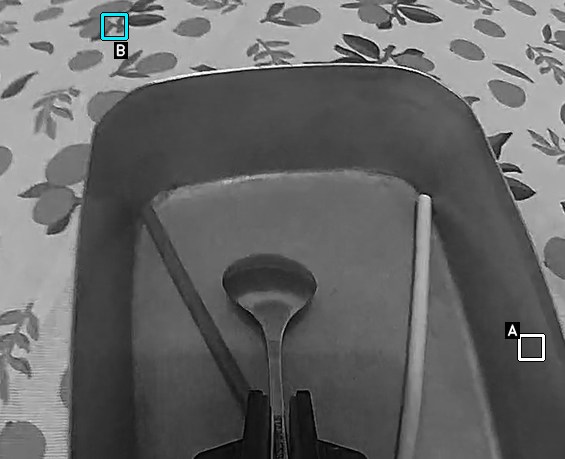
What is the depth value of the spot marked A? The photo places the spot marked A at a depth of 12.9 cm.
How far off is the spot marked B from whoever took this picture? From where the picture was taken, the spot marked B is about 27.9 cm away.
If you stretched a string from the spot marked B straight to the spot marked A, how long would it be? The 3D distance between the spot marked B and the spot marked A comes to 27.5 cm.
